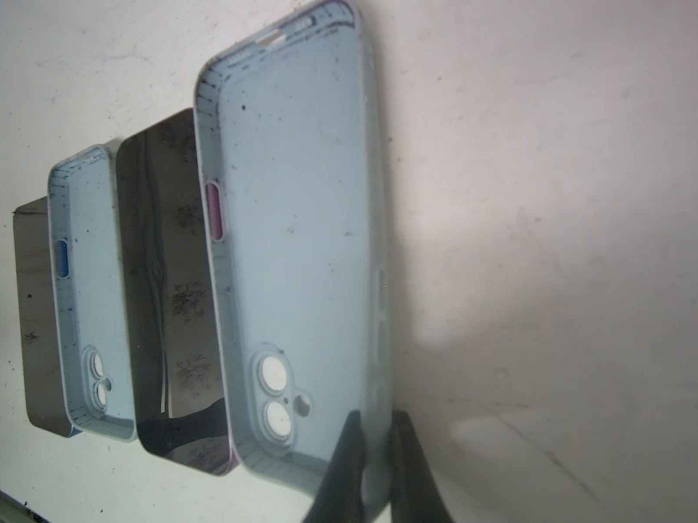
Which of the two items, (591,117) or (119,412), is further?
(119,412)

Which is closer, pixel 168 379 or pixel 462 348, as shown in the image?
pixel 462 348

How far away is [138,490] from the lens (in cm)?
18.2

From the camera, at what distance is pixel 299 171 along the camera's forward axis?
10.3 centimetres

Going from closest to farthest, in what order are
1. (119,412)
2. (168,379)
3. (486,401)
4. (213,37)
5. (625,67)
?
1. (625,67)
2. (486,401)
3. (213,37)
4. (168,379)
5. (119,412)

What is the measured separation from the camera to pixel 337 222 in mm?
97

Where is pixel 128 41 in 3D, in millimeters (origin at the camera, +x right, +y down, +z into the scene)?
(-106, -101, 152)

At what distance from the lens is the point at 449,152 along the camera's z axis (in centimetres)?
8.0

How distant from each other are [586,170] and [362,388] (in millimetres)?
81

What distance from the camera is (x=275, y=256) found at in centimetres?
11.2

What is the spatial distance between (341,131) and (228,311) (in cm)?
7.9

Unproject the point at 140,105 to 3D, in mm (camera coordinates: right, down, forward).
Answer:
(-100, -71, 151)

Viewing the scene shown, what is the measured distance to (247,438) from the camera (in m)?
0.123

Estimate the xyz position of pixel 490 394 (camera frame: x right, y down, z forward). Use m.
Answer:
(0.040, 0.035, 0.080)

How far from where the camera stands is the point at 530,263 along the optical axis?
0.239 feet

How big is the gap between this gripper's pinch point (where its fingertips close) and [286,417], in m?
0.038

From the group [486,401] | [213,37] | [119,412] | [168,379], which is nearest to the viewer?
[486,401]

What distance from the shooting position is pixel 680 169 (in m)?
0.057

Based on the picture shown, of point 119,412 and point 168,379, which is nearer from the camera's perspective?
point 168,379

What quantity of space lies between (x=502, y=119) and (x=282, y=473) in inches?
5.28

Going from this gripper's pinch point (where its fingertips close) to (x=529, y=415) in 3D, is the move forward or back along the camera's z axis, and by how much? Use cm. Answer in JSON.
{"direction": "back", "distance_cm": 1.9}

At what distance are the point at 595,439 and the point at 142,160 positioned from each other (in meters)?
0.200

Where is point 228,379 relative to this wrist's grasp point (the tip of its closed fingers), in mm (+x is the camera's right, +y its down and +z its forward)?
(-55, -6, 28)

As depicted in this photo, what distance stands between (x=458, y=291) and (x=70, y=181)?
0.733ft

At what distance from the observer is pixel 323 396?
10.7 centimetres

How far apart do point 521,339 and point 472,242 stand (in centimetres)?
2.8

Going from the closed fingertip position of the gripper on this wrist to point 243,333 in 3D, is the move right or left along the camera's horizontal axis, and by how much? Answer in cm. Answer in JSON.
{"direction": "left", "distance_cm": 4.9}
